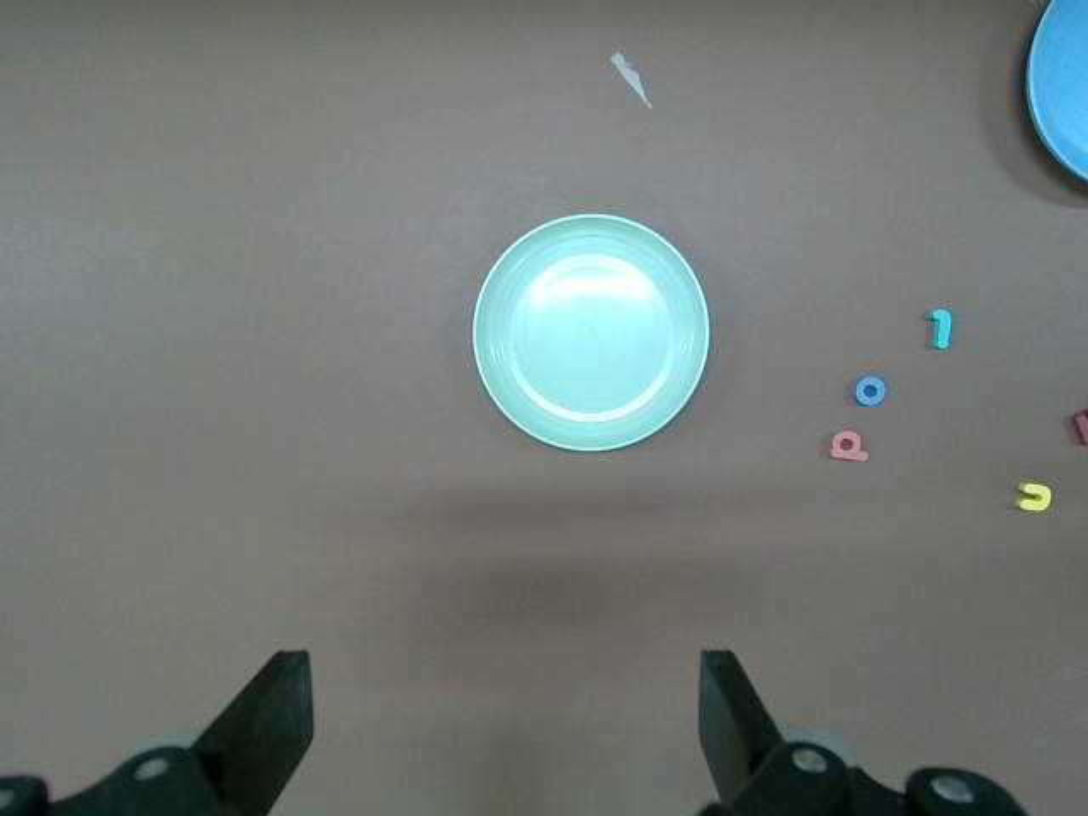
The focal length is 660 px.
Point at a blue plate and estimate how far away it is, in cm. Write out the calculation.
Pixel: (590, 327)
Edge pixels: (591, 215), (591, 449)
Size in pixels = 449 - 215 = 234 px
Physical size ≈ 19.5 cm
Depth = focal length · physical size / size in pixels = 660 · 19.5 / 234 = 55.0 cm
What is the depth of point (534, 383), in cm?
57.3
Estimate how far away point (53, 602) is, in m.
0.626
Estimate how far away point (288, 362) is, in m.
0.590
